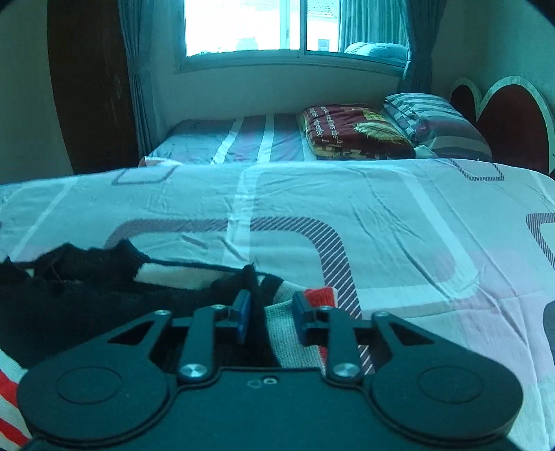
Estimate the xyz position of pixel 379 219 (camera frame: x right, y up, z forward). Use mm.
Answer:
(118, 19, 271)

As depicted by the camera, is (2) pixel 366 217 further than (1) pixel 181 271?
Yes

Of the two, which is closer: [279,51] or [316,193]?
[316,193]

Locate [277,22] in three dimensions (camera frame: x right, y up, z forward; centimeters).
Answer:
(3.5, 150.1, 134.9)

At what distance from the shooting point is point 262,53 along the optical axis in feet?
4.559

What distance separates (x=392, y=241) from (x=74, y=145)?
2.492 meters

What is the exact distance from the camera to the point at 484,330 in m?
0.155

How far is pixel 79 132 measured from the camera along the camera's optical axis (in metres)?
1.614

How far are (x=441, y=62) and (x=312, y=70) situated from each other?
3.177ft

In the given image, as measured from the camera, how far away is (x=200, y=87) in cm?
149.1

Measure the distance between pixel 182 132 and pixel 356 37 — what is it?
2.157m

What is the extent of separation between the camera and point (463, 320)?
0.546 ft

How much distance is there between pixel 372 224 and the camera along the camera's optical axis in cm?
26.4

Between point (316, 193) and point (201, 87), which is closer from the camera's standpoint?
point (316, 193)

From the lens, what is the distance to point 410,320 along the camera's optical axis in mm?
175

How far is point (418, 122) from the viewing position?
3.449 ft

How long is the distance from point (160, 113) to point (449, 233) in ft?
6.061
